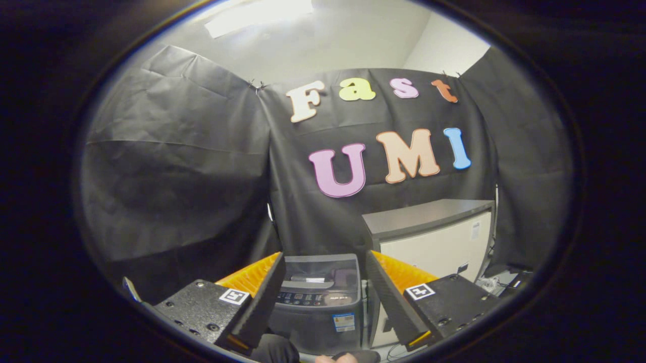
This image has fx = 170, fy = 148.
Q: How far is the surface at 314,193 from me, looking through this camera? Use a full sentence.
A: The surface at 314,193 has a depth from the camera of 74.3 cm.
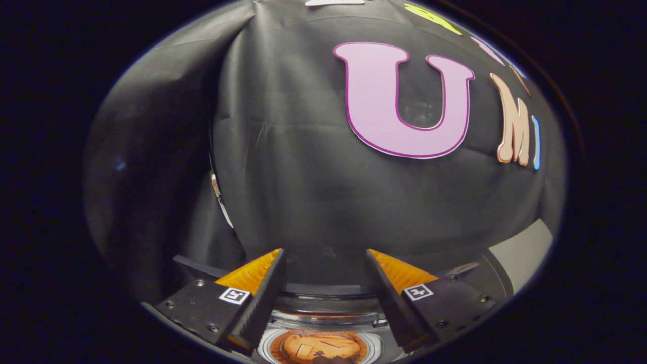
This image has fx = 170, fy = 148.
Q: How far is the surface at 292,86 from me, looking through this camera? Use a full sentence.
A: The surface at 292,86 has a depth from the camera of 26.2 cm.
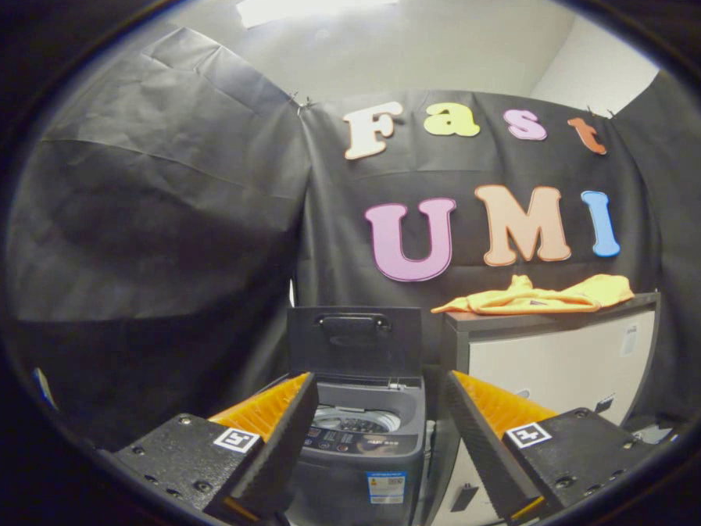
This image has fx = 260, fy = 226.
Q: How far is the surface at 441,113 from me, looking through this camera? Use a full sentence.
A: The surface at 441,113 has a depth from the camera of 85.0 cm.
